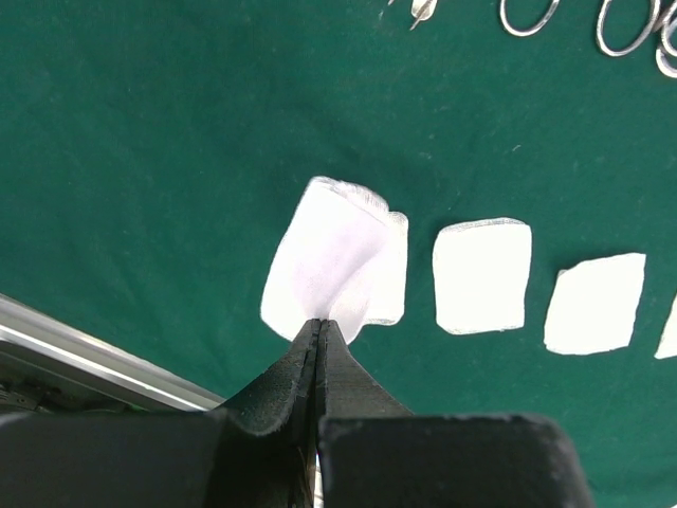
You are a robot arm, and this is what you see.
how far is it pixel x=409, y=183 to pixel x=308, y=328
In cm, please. 10.5 centimeters
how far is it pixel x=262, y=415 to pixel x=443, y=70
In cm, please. 16.9 centimeters
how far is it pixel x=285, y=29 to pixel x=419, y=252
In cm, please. 12.6 centimeters
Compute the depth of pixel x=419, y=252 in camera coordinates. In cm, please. 22.4 centimeters
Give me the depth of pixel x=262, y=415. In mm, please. 70 millimeters
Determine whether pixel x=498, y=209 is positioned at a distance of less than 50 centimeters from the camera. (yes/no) yes
